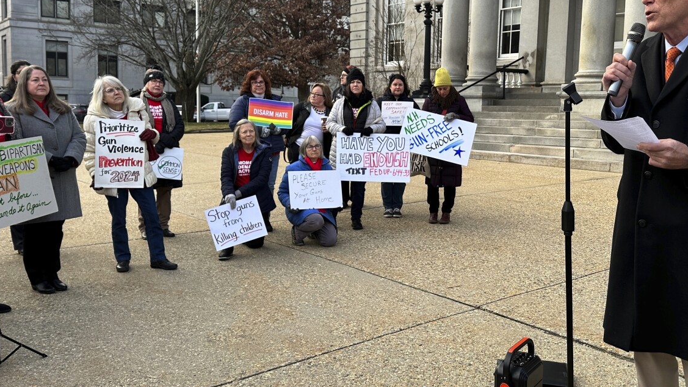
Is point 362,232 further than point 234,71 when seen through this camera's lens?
No

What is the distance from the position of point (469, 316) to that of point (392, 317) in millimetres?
574

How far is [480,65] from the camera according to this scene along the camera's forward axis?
789 inches

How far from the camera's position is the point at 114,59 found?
57.9 meters

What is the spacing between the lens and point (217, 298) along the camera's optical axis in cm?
567

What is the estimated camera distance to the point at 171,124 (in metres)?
8.18

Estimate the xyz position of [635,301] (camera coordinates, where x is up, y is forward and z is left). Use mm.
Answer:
(-419, 2624, -1130)

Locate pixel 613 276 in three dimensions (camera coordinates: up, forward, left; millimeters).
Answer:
(-335, 2752, -1091)

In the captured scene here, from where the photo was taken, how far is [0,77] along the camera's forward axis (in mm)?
5594

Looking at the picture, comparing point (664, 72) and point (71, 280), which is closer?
point (664, 72)

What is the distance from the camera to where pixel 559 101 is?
19032mm

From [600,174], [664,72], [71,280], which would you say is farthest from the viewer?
[600,174]

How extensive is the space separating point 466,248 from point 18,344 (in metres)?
4.49

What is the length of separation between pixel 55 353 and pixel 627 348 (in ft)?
11.6

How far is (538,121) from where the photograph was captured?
56.2ft

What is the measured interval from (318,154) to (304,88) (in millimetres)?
33903

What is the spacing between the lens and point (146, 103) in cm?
781

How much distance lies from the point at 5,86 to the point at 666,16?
658 cm

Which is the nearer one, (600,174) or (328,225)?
(328,225)

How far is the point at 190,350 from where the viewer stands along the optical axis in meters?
4.50

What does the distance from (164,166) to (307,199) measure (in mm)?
1726

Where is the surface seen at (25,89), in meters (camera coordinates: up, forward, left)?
(0.84, 5.73, 2.59)

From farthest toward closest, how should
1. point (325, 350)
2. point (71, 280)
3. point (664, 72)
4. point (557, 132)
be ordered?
point (557, 132) > point (71, 280) > point (325, 350) > point (664, 72)
